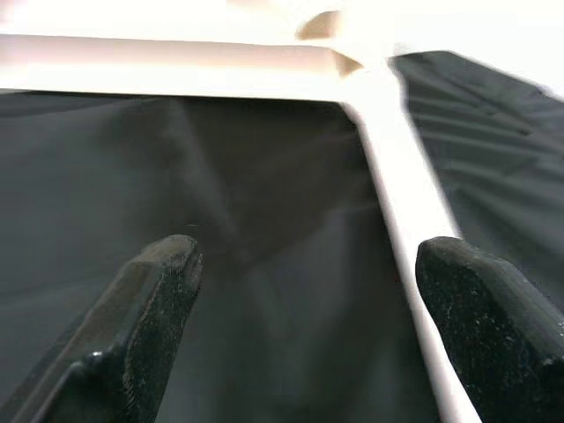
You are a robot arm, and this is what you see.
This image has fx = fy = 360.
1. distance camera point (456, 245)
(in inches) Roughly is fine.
3 in.
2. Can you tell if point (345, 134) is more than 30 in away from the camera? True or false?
False.
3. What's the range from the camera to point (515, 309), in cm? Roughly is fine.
6 cm.
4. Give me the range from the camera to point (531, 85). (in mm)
404 mm.
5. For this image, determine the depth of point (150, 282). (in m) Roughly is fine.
0.07 m.
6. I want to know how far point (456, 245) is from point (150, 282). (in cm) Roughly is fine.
7 cm.
